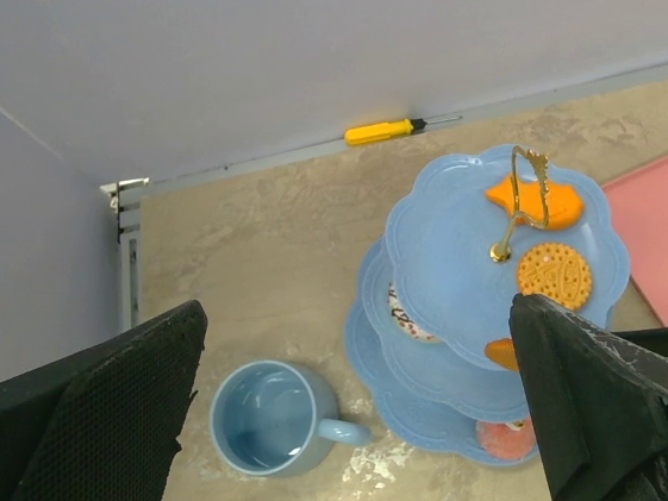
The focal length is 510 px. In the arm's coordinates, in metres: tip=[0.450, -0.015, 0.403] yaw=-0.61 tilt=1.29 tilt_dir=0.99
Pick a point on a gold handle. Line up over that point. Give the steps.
Gold handle: at (537, 158)
Going straight down, the gripper lands at: (409, 421)
Gap right in the picture ~ 0.096 m
Gap up in the picture ~ 0.150 m
Picture right, in the arm's axes = (cos(yaw), sin(yaw)) = (cos(-0.61), sin(-0.61)) = (0.820, -0.573)
Picture up, in the arm's axes = (-sin(yaw), cos(yaw)) = (0.573, 0.820)
Move = gap right * picture right + gap up * picture up = 0.096 * (0.820, -0.573) + 0.150 * (0.573, 0.820) = (0.165, 0.068) m
Goal = tip + move = (0.450, -0.015) + (0.165, 0.068) = (0.615, 0.053) m
Distance to move = sqrt(0.165**2 + 0.068**2) = 0.178 m
Lined up before moving (within 0.02 m)? 0.178 >= 0.02, so no
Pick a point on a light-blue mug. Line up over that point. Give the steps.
Light-blue mug: at (278, 429)
Going straight down, the gripper lands at: (409, 421)
Gap right in the picture ~ -0.124 m
Gap up in the picture ~ -0.006 m
Picture right, in the arm's axes = (cos(yaw), sin(yaw)) = (cos(-0.61), sin(-0.61)) = (0.820, -0.573)
Picture up, in the arm's axes = (-sin(yaw), cos(yaw)) = (0.573, 0.820)
Move = gap right * picture right + gap up * picture up = -0.124 * (0.820, -0.573) + (-0.006) * (0.573, 0.820) = (-0.105, 0.066) m
Goal = tip + move = (0.450, -0.015) + (-0.105, 0.066) = (0.345, 0.051) m
Distance to move = sqrt((-0.105)**2 + 0.066**2) = 0.124 m
Lined up before moving (within 0.02 m)? 0.124 >= 0.02, so no
